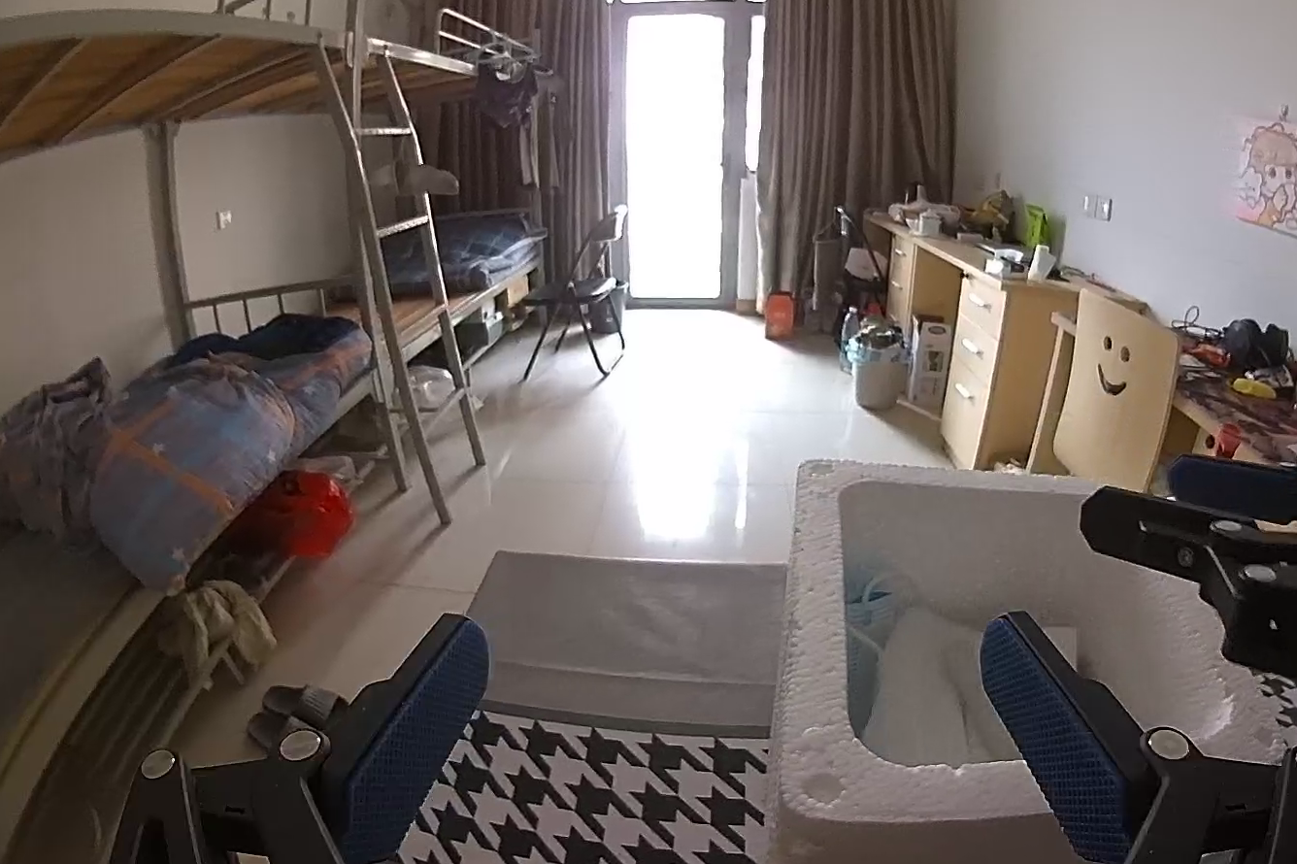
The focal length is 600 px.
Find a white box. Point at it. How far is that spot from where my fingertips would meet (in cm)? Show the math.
Where the fingertips would meet: pixel (730, 599), depth ≈ 13.1 cm
White box: pixel (930, 334), depth ≈ 241.2 cm
Ahead = object depth − fingertip depth = 241.2 − 13.1 = 228.1 cm
Right of the fingertips ≈ 84.0 cm
Down from the fingertips ≈ -49.8 cm
Distance = √(ahead² + right² + down²) = √(228.1² + 84.0² + (-49.8)²) = 248.1 cm
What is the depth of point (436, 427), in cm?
223.8
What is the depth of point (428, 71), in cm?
178.1
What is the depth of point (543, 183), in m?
3.133
